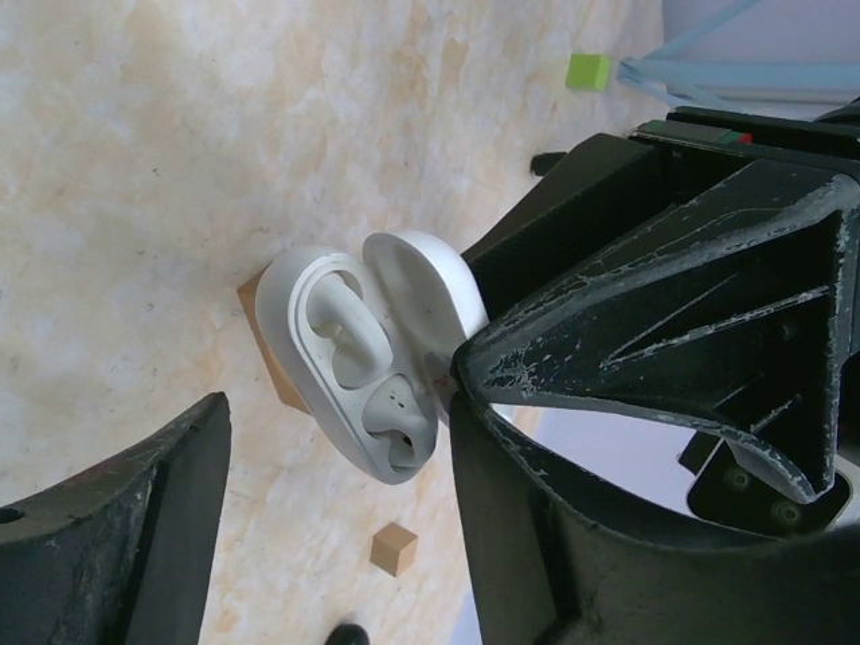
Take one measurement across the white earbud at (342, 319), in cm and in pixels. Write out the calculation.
True size ≈ 2.4 cm
Edge pixels: (322, 276), (372, 381)
Apparent size = √((372 − 322)² + (381 − 276)²) = 116 px
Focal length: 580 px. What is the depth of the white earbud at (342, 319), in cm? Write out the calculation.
Distance = focal length × true size ÷ apparent size = 580 × 2.4 ÷ 116 = 12.0 cm
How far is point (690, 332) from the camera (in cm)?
12.7
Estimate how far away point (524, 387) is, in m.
0.123
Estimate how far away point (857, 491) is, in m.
0.173
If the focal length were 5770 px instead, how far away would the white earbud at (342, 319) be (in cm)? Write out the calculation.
Distance = focal length × true size ÷ apparent size = 5770 × 2.4 ÷ 116 = 119.4 cm
